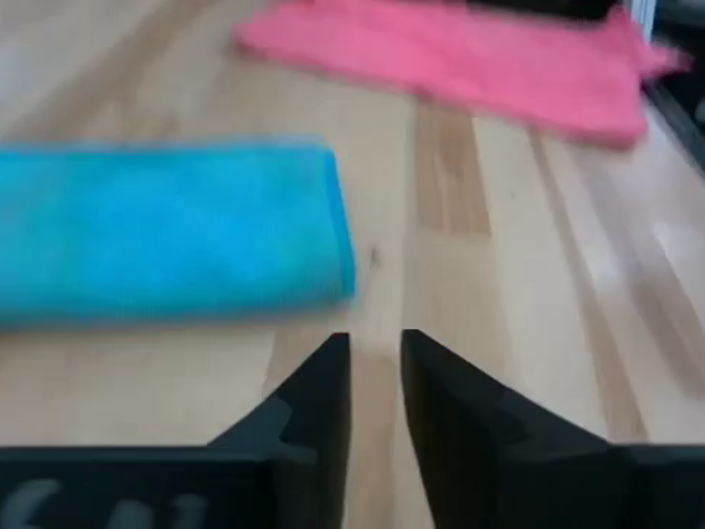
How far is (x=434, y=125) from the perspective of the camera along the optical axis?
312 mm

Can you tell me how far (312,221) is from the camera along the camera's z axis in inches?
8.01

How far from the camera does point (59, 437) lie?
140 millimetres

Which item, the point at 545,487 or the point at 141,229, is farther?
the point at 141,229

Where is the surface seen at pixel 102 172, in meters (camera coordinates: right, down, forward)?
(-0.112, -0.041, 0.207)

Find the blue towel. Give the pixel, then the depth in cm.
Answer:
(106,228), 18.5 cm

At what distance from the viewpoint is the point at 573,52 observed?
406 mm

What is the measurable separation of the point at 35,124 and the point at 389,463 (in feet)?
0.855

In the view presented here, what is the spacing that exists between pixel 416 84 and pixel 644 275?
0.197m

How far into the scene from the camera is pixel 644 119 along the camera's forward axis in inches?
13.45

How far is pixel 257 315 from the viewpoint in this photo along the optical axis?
18.3 centimetres

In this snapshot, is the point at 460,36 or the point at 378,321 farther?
the point at 460,36

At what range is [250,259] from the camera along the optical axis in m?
0.184

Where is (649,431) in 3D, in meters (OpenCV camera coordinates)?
(0.104, 0.058, 0.170)

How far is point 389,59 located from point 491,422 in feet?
1.151

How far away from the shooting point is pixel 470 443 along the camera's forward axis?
0.214 ft

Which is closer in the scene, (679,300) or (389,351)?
(389,351)

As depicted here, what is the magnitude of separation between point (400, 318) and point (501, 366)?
0.042 meters
